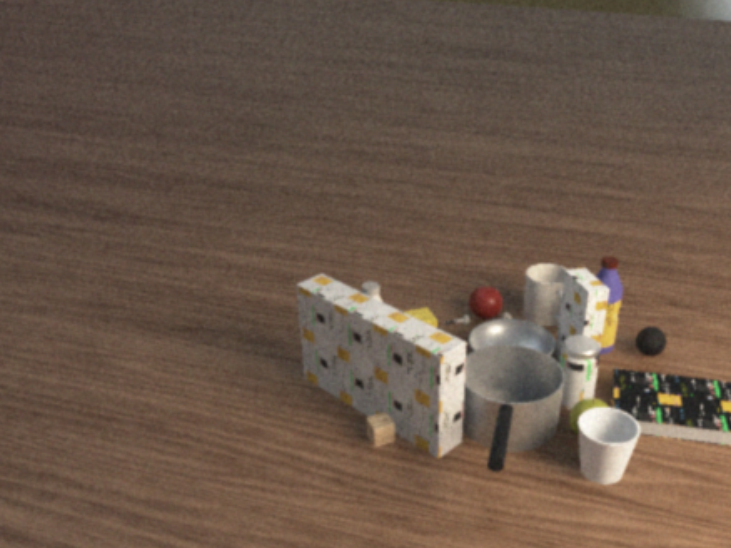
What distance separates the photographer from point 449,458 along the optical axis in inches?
44.99

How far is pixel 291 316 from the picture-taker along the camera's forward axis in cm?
155.5

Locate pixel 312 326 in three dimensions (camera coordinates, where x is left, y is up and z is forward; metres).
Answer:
(0.086, -0.089, 1.277)

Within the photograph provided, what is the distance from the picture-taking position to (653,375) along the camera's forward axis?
1276mm

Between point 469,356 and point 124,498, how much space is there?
22.29 inches

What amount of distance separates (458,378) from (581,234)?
917 millimetres

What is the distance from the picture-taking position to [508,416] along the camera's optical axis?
107.0 centimetres

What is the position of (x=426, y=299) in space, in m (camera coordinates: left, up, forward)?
(-0.131, -0.056, 1.602)

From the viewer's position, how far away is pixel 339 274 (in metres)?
1.718

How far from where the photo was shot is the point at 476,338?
1408mm

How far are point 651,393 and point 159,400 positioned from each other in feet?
2.755

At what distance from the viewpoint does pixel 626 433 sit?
108.7cm

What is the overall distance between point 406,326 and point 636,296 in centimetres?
69.6

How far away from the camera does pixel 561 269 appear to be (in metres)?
1.515

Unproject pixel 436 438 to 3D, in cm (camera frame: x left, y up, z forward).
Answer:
(-10.9, -25.1, 113.0)

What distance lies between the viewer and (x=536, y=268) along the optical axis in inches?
60.06
